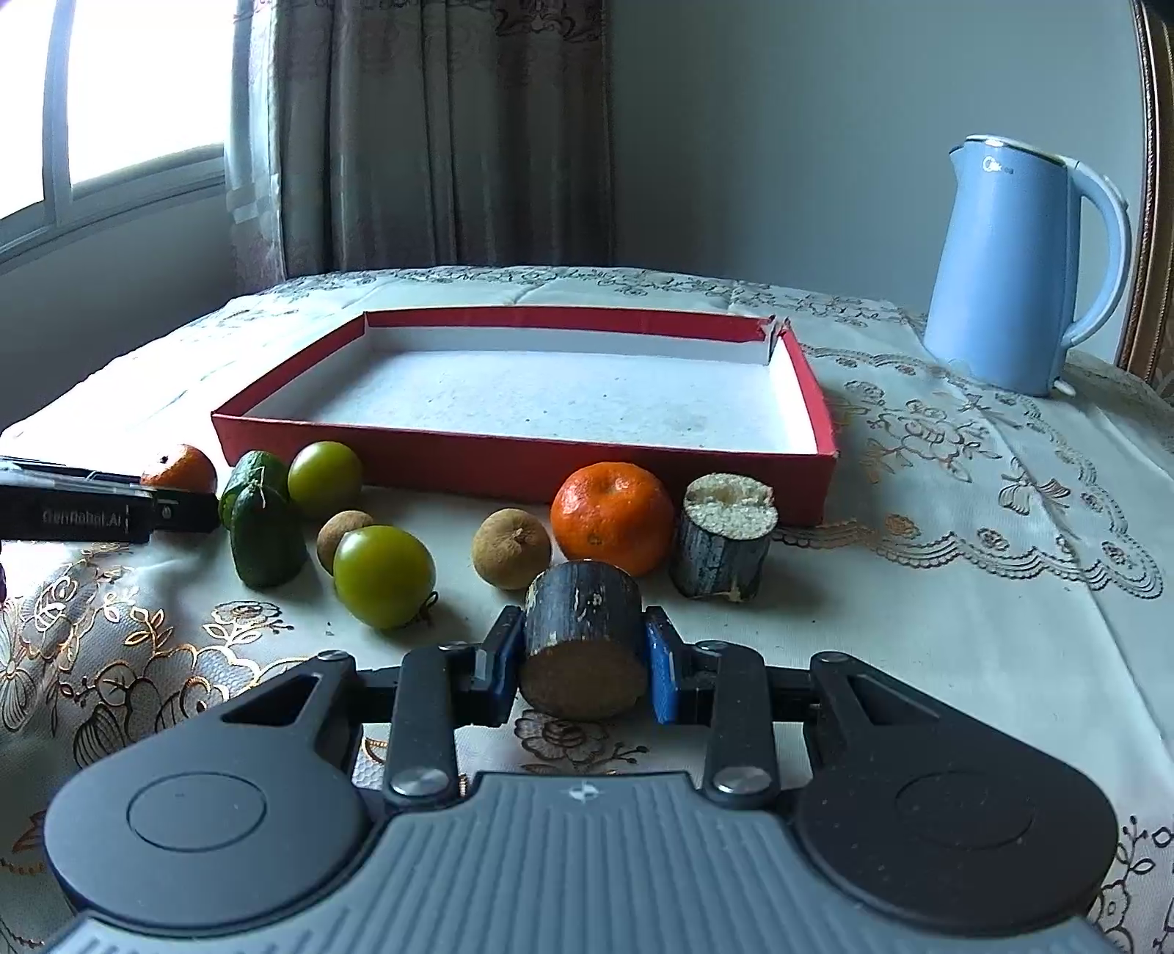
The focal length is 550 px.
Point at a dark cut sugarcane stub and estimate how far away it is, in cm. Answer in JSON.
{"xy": [585, 671], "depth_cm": 11.4}
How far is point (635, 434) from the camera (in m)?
0.287
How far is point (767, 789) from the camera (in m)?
0.055
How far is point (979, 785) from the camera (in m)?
0.046
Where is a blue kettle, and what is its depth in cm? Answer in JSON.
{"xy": [1000, 323], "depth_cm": 36.0}
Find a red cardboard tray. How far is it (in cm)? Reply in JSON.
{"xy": [486, 398], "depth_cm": 32.0}
